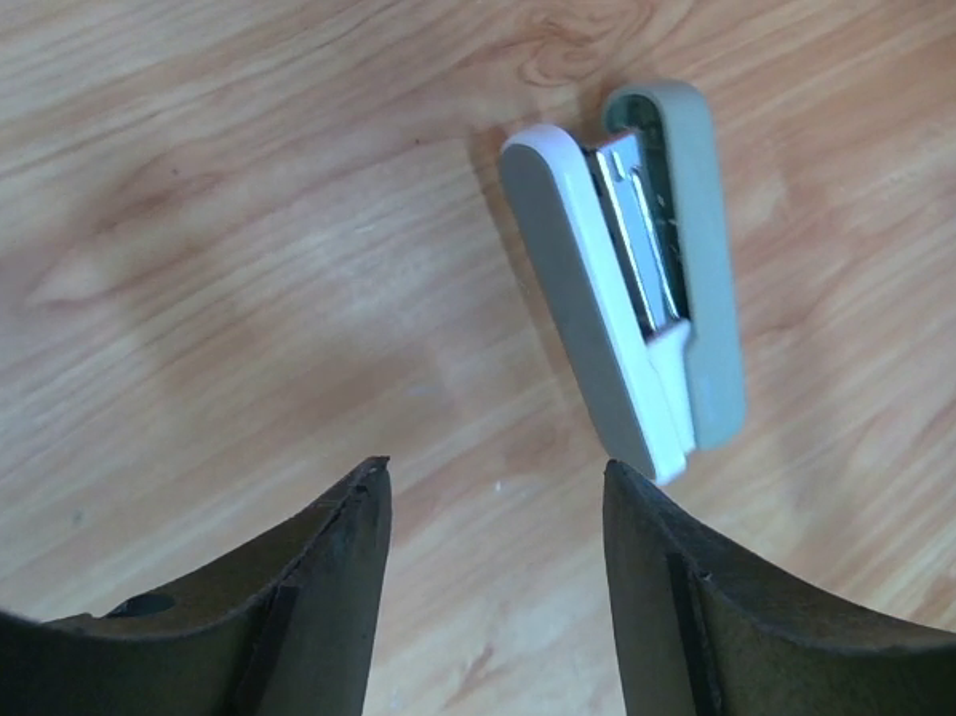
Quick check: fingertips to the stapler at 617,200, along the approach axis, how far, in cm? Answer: 6.5 cm.
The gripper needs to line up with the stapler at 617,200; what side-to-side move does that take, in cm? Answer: Right by 3.0 cm.
